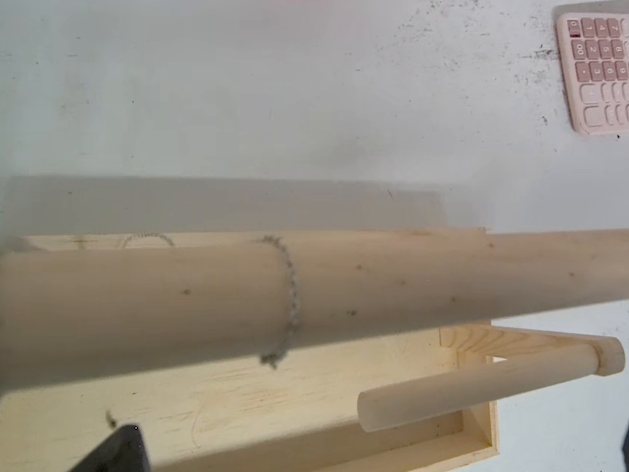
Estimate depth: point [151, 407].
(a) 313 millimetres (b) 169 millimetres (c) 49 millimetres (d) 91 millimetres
a
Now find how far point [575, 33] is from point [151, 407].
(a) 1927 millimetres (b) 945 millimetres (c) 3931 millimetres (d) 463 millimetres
d
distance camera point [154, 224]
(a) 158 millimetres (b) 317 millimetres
b
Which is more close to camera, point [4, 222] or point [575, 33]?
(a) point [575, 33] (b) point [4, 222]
b
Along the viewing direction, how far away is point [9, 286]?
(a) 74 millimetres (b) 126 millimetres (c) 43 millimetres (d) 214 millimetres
a
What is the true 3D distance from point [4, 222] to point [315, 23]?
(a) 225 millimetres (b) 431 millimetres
a
